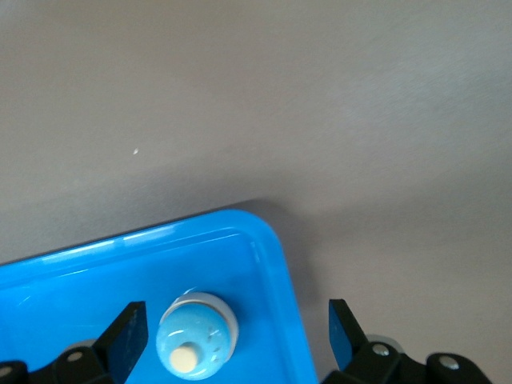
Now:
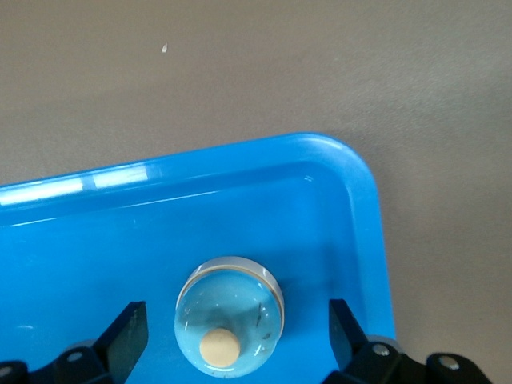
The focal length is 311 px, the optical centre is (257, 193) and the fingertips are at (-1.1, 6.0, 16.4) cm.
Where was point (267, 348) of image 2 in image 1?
[218, 357]
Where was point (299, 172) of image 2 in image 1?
[233, 234]
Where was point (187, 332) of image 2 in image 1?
[164, 347]
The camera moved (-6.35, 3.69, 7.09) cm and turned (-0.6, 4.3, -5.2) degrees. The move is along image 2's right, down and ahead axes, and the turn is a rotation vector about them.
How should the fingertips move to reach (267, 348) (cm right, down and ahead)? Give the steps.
In image 1: (218, 357)
Lens distortion: small
Corrected for the turn = (218, 357) rotated by (0.6, -4.3, 5.2) degrees = (180, 350)
Shift in x = 180 - 267 = -87 px
Pixels from centre = 180 - 257 = -77 px
Depth = (focal length * move right - pixels from centre * move ahead) / shift = (311 * (-6.35) - (-77) * 7.09) / (-87) = (-1974.85 - (-545.93)) / (-87) = -1428.92 / (-87) = 16.4 cm
Right of the camera = (x - centre x) * depth / focal length = (267 - 257) * 16.4 / 311 = 0.5 cm
Down from the camera = (y - centre y) * depth / focal length = (348 - 193) * 16.4 / 311 = 8.2 cm
Offset = (right, down, depth) - fingertips = (0.5, 8.2, 16.4) - (-1.1, 6.0, 16.4) = (1.6, 2.2, 0.0) cm
Between the fingers? no
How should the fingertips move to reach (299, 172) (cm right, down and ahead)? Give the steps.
In image 1: (233, 234)
Lens distortion: small
Corrected for the turn = (233, 234) rotated by (0.6, -4.3, 5.2) degrees = (206, 228)
Shift in x = 206 - 299 = -93 px
Pixels from centre = 206 - 257 = -51 px
Depth = (focal length * move right - pixels from centre * move ahead) / shift = (311 * (-6.35) - (-51) * 7.09) / (-93) = (-1974.85 - (-361.59)) / (-93) = -1613.26 / (-93) = 17.3 cm
Right of the camera = (x - centre x) * depth / focal length = (299 - 257) * 17.3 / 311 = 2.3 cm
Down from the camera = (y - centre y) * depth / focal length = (172 - 193) * 17.3 / 311 = -1.2 cm
Offset = (right, down, depth) - fingertips = (2.3, -1.2, 17.3) - (-1.1, 6.0, 16.4) = (3.4, -7.2, 0.9) cm
Between the fingers? no
